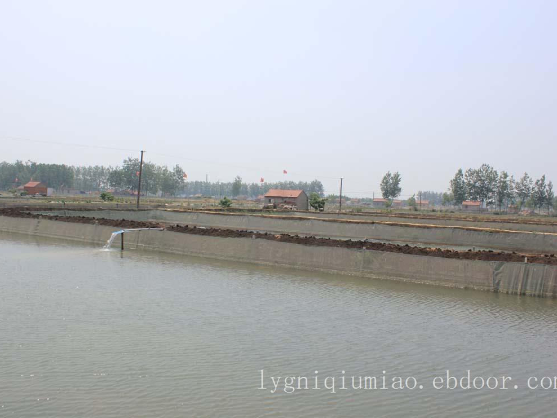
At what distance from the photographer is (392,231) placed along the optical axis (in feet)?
117

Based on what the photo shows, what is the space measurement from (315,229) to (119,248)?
52.7 ft

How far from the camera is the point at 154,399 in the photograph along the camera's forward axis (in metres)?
8.12

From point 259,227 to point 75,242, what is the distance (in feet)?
52.1

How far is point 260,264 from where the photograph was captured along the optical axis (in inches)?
916

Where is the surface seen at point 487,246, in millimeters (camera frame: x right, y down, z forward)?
(13730, 2444, 31924)

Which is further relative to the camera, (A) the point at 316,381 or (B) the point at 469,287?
(B) the point at 469,287

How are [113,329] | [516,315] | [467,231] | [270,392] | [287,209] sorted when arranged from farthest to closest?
[287,209]
[467,231]
[516,315]
[113,329]
[270,392]

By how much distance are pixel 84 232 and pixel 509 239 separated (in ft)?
90.3

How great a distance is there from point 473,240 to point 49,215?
3426 centimetres

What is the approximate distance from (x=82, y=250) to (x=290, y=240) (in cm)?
1159

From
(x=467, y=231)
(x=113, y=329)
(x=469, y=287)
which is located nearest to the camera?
(x=113, y=329)

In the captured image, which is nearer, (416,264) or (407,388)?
(407,388)

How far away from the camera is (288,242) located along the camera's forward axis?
26.0 metres

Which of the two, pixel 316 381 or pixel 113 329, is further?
pixel 113 329

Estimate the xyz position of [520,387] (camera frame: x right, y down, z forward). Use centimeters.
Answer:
(474, 350, 956)

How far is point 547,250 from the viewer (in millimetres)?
30488

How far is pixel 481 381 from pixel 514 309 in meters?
7.02

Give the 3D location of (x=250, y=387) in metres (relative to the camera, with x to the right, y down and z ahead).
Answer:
(-0.52, 3.27, 8.88)

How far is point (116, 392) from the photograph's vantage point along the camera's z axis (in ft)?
27.1

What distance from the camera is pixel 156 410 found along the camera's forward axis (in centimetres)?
772

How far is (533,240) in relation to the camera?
3126cm

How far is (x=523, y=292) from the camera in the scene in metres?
17.7
